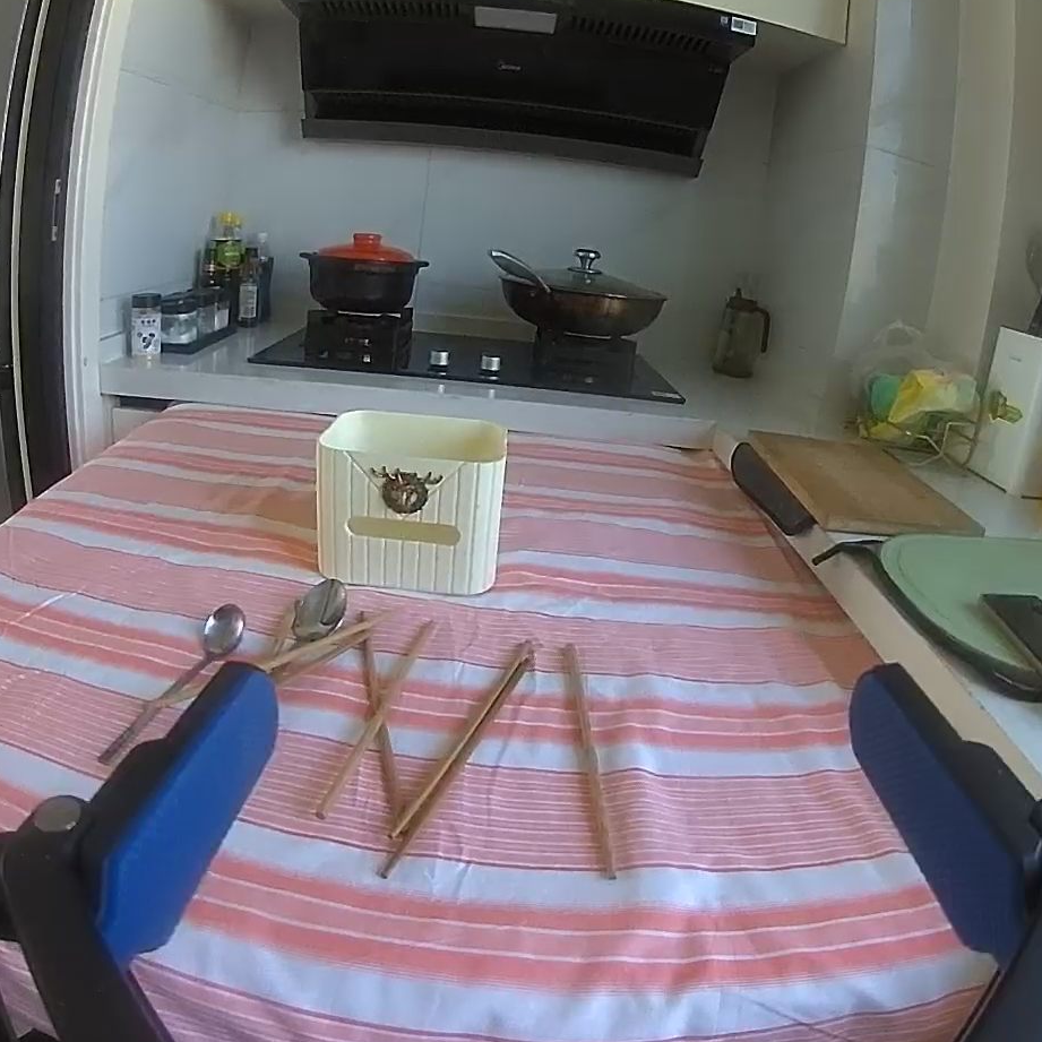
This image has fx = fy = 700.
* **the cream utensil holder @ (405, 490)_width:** 15.7 centimetres
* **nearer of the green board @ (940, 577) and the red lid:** the green board
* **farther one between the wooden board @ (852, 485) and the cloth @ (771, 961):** the wooden board
